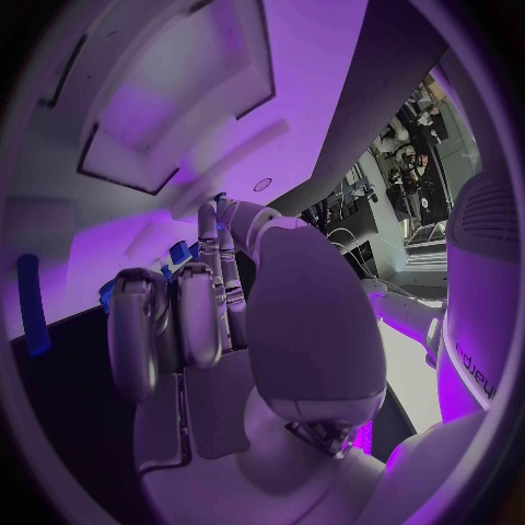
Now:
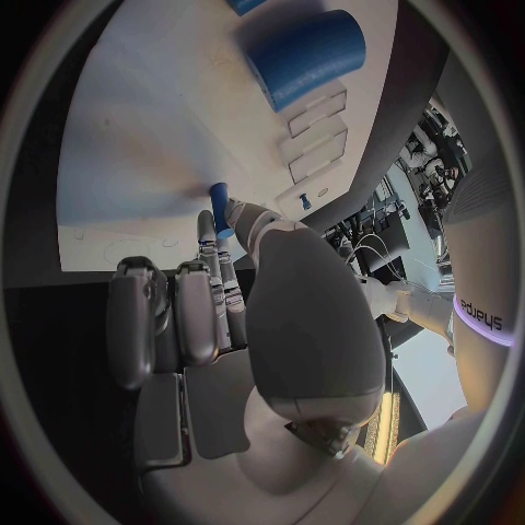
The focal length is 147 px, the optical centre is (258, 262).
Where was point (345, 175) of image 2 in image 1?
[302, 155]
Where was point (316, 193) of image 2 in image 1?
[250, 186]
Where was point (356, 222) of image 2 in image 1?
[322, 208]
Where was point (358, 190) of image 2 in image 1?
[325, 176]
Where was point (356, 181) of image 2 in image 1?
[321, 163]
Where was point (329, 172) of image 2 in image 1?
[265, 149]
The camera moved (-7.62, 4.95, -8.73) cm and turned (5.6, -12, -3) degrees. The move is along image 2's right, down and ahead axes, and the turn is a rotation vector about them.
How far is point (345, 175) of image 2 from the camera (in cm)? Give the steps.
Same point in image 1: (302, 155)
Lens distortion: too large to triangulate
Depth by eye ≈ 22.7 cm
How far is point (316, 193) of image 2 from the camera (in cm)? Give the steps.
Same point in image 1: (250, 186)
Lens distortion: too large to triangulate
Depth by eye ≈ 23.6 cm
